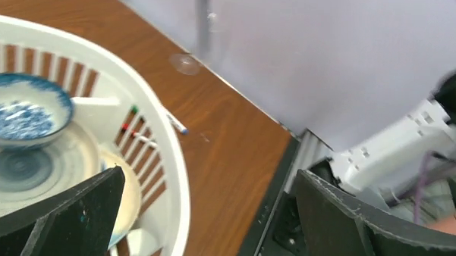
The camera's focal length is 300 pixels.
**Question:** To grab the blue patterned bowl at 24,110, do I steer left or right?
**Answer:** Left

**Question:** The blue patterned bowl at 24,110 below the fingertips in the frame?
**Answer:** No

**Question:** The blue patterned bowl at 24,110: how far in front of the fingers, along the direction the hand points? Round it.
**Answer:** 21 cm

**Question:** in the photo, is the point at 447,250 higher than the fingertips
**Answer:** No

